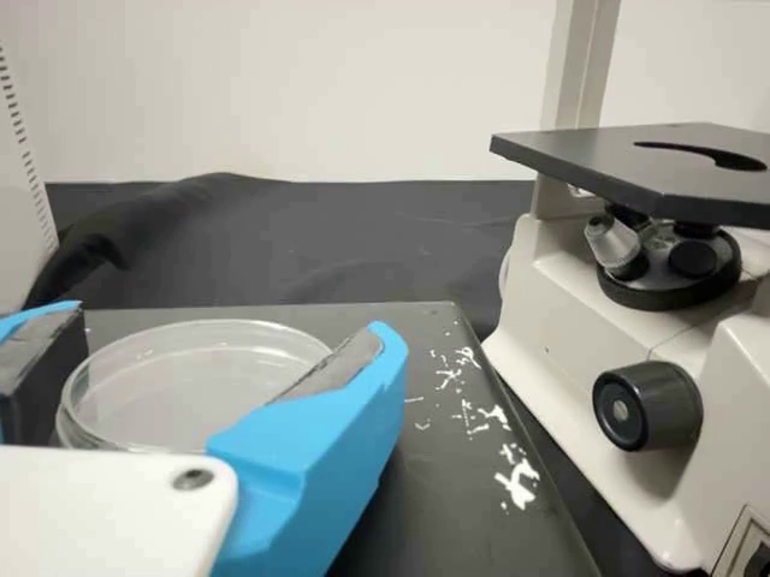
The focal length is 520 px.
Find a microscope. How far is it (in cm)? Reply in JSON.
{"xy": [629, 339], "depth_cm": 27.3}
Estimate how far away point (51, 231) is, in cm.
63.5
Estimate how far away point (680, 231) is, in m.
0.292
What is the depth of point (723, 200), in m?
0.201
